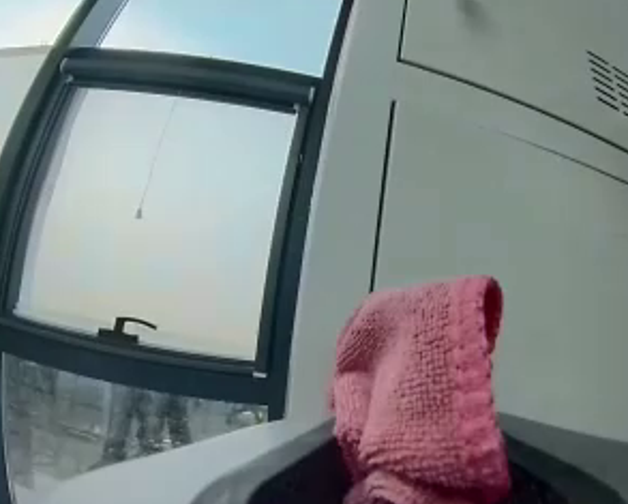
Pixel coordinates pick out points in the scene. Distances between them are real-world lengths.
Input: Determine the distance from pixel (324, 502) to pixel (579, 181).
Output: 22.9 cm
Input: Find the depth of pixel (163, 174).
Output: 88.1 cm
Input: For this image, is pixel (416, 63) less than 10 cm away from the camera?
Output: no
Input: Which is farther from the spot the photo was taken from, pixel (579, 181) or pixel (337, 475)?
Output: pixel (579, 181)
Input: Please determine whether pixel (324, 502) is closer to the camera than pixel (176, 209).
Output: yes
Input: Where along the depth axis is pixel (148, 101), counting from the camera?
Output: 91.7 cm
Input: Please estimate how far pixel (148, 101) lies from pixel (416, 63).
Output: 99.4 cm
Input: How far from pixel (337, 475) is pixel (176, 209)?
Output: 89.2 cm
